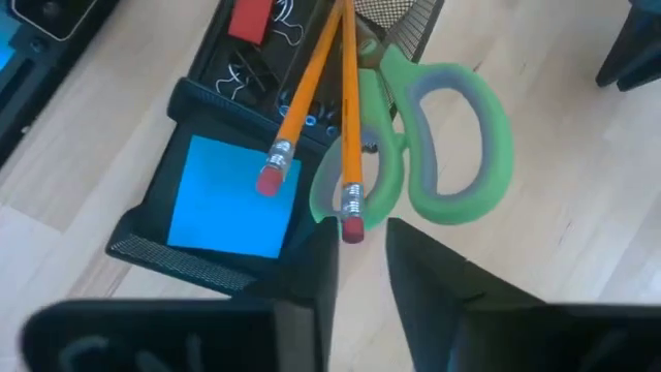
Q1. Pixel (x=351, y=342) vs pixel (x=179, y=171), which is nearer the lens? Reply in plain English.
A1. I'd say pixel (x=179, y=171).

Q2. Pixel (x=367, y=236) vs pixel (x=427, y=272), which is nearer the lens? Reply in plain English.
A2. I'd say pixel (x=427, y=272).

Q3. Pixel (x=455, y=323) vs pixel (x=553, y=61), which is nearer the lens? Reply in plain English.
A3. I'd say pixel (x=455, y=323).

Q4. Camera distance of pixel (x=35, y=240)? Reply in plain English.
A4. Depth: 21.5 centimetres.

Q5. How far are pixel (x=367, y=236) and pixel (x=455, y=323) from each other? Reply in plain English.
A5. It's about 20.3 centimetres.

